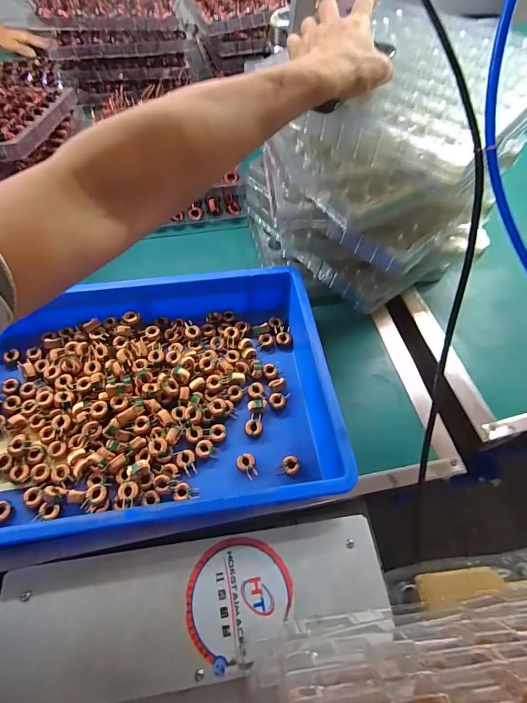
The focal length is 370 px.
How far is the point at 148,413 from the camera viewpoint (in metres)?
0.45

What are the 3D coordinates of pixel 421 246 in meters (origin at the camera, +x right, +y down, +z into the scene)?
(0.199, -0.136, 0.473)

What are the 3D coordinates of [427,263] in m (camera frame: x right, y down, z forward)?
(0.232, -0.129, 0.534)

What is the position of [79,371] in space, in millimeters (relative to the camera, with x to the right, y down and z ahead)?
(-234, 23, 463)

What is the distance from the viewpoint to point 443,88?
420 mm

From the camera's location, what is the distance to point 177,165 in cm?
26.4

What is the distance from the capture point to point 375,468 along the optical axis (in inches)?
17.99

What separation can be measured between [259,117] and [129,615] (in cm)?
44.7

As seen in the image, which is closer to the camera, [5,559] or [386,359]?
[5,559]

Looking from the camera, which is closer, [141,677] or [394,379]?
[141,677]

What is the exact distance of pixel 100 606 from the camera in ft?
1.13

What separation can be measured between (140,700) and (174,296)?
1.325 feet

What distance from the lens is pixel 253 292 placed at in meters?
0.53

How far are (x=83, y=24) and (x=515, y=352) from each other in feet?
3.03

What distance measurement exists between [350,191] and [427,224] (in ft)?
0.42

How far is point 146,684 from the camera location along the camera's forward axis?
321mm

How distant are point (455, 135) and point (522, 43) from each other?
0.21 m

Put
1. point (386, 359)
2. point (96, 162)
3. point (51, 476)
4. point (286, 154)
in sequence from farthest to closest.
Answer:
point (386, 359) → point (286, 154) → point (51, 476) → point (96, 162)

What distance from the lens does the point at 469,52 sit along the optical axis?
0.46 metres

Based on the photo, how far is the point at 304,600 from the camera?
0.36 metres

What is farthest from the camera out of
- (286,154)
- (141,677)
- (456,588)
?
(286,154)

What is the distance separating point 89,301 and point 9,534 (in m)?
0.27
